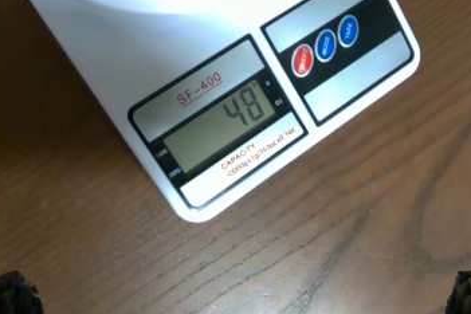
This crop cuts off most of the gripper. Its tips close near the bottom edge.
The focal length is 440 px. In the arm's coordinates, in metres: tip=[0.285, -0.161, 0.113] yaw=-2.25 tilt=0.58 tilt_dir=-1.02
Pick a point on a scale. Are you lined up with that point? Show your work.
Scale: pixel (238, 44)
Going straight down, the gripper lands at: (191, 241)
Error right in the image ≈ 0.017 m
Error up in the image ≈ 0.091 m
Image right, in the arm's axes = (cos(yaw), sin(yaw)) = (cos(-2.25), sin(-2.25)) = (-0.628, -0.778)
Image up, in the arm's axes = (-sin(yaw), cos(yaw)) = (0.778, -0.628)
Move = error right × image right + error up × image up = 0.017 × (-0.628, -0.778) + 0.091 × (0.778, -0.628) = (0.060, -0.070) m
Target = tip + move = (0.285, -0.161) + (0.060, -0.070) = (0.345, -0.231) m
Length of the move = √(0.060² + (-0.070)²) = 0.092 m
Lined up (within 0.02 m)? 0.092 ≥ 0.02, so no
